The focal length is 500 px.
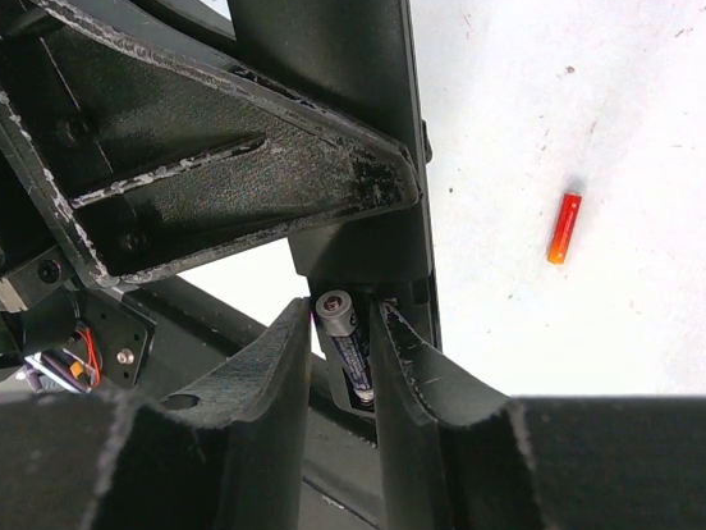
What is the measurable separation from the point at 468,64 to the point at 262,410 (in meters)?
0.30

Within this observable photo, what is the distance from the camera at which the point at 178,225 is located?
0.13 meters

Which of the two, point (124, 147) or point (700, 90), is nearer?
point (124, 147)

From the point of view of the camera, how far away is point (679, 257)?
0.966 feet

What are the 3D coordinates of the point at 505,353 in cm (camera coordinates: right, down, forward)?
(10.3, 6.0, 33.9)

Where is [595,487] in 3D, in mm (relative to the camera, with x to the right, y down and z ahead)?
(15, 14, 32)

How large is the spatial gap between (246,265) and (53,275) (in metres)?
0.27

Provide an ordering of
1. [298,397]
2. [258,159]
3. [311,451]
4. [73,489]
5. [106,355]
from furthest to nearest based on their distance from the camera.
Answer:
[106,355]
[311,451]
[258,159]
[298,397]
[73,489]

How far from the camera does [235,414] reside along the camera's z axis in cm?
7.0

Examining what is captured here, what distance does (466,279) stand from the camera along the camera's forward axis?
1.114 ft

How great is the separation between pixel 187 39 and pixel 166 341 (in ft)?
1.20

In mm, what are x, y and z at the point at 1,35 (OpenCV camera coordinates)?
(-76, -50, 105)

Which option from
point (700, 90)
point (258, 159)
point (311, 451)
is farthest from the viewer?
point (311, 451)

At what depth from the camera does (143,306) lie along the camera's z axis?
43.8 cm

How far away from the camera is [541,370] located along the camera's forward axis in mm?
333

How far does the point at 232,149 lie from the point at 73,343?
426mm

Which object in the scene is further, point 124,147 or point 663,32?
point 663,32

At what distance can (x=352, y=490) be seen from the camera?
1.300 feet

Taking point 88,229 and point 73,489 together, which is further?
point 88,229

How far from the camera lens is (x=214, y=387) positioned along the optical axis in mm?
84

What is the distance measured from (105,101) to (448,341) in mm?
281

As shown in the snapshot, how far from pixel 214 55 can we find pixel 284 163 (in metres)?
0.03

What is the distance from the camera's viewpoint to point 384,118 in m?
0.11
